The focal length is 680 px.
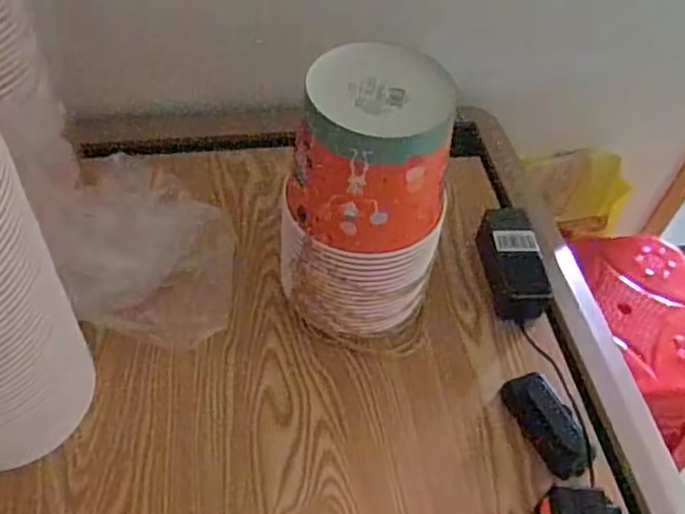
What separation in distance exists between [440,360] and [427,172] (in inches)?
9.16

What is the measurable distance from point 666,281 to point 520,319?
0.417m

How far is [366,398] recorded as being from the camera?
682mm

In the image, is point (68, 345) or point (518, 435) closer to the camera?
point (68, 345)

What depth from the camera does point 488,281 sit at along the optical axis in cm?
77.3

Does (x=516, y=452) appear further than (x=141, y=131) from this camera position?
No

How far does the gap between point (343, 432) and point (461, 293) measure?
21.9cm

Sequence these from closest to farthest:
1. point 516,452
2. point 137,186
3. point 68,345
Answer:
1. point 68,345
2. point 516,452
3. point 137,186

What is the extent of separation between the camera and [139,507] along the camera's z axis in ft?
1.966

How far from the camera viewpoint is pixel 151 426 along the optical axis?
0.645 metres

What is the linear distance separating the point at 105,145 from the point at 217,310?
0.223 metres

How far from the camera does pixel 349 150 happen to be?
549 mm

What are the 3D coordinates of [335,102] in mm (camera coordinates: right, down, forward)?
(-6, -129, 563)

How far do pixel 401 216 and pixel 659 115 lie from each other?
93.0 cm

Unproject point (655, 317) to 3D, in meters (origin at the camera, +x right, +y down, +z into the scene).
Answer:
(0.446, 0.086, 0.964)

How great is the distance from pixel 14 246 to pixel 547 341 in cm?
52.9

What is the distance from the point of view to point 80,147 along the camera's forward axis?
71.5 cm

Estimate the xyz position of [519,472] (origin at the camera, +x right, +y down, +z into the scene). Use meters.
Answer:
(0.169, 0.205, 0.645)

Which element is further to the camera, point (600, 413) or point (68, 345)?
point (600, 413)

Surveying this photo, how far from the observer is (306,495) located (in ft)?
2.034

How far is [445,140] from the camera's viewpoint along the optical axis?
57.6 cm

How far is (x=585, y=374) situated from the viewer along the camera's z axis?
0.719m

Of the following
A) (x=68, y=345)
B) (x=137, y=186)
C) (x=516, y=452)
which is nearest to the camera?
(x=68, y=345)
